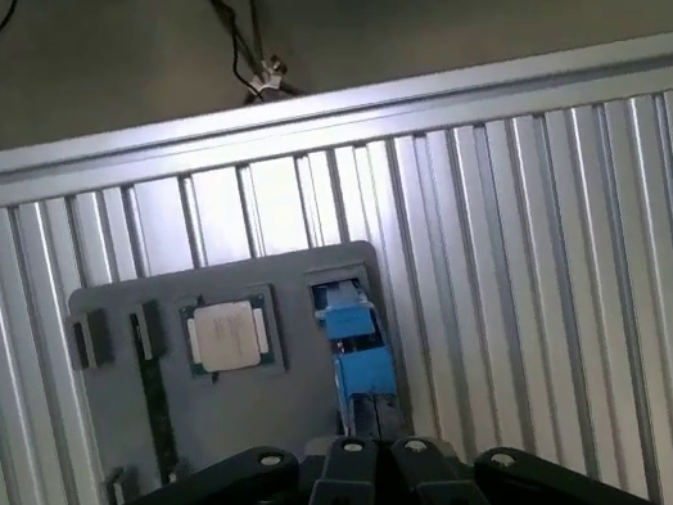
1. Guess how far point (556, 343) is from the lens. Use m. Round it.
Point (556, 343) lies at roughly 0.34 m from the camera.
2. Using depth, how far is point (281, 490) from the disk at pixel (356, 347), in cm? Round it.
The 3D distance between point (281, 490) and the disk at pixel (356, 347) comes to 9 cm.
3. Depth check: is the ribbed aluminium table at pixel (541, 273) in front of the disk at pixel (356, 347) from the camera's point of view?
No.
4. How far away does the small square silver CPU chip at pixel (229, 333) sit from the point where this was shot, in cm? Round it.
The small square silver CPU chip at pixel (229, 333) is at a depth of 32 cm.
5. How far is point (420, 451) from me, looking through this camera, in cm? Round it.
The range from the camera to point (420, 451) is 11 cm.
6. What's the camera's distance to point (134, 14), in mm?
Relative to the camera, point (134, 14) sits at a depth of 1138 mm.
